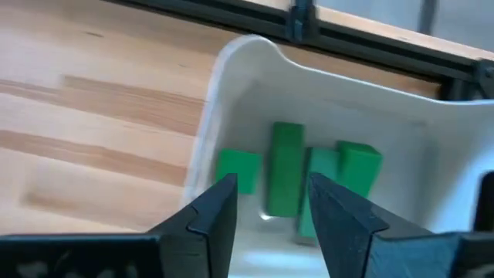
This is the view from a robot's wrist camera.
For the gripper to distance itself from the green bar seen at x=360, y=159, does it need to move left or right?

Left.

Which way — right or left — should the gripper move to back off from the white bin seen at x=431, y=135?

Left.

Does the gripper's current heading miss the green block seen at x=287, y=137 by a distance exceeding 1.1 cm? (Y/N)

Y.

